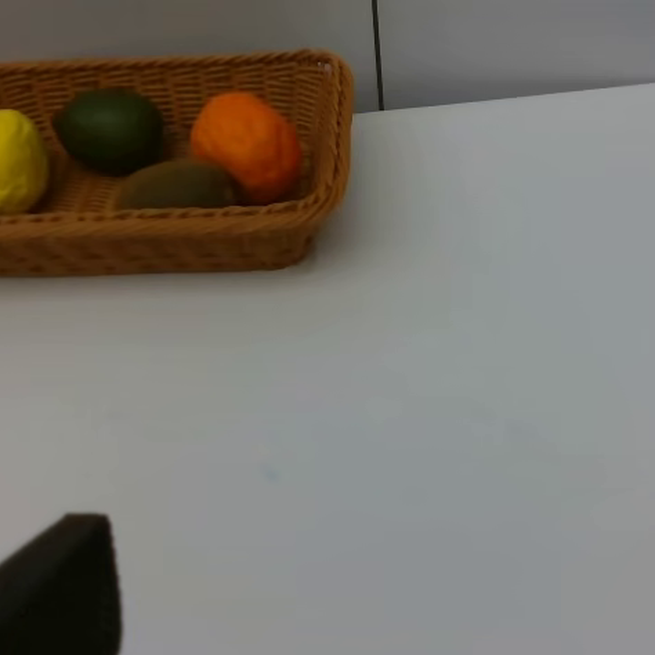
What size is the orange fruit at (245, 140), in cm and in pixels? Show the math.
Real span ≈ 7.8 cm
Edge pixels: (205, 107), (297, 183)
Span in pixels = √((297 − 205)² + (183 − 107)²) = 119 px
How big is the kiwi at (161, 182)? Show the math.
Real span ≈ 7.1 cm
Edge pixels: (121, 184), (233, 181)
Span in pixels = √((233 − 121)² + (184 − 181)²) = 112 px
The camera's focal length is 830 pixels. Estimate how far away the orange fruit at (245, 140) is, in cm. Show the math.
Depth = focal length × real span / span in pixels = 830 × 7.8 / 119 = 54.4 cm
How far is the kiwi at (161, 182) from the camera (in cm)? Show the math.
Depth = focal length × real span / span in pixels = 830 × 7.1 / 112 = 52.6 cm
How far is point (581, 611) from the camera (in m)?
0.389
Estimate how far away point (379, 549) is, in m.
0.417
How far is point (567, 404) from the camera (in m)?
0.472
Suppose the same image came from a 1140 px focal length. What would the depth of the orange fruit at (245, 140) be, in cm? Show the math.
Depth = focal length × real span / span in pixels = 1140 × 7.8 / 119 = 74.7 cm
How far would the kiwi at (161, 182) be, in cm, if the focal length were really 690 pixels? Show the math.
Depth = focal length × real span / span in pixels = 690 × 7.1 / 112 = 43.7 cm
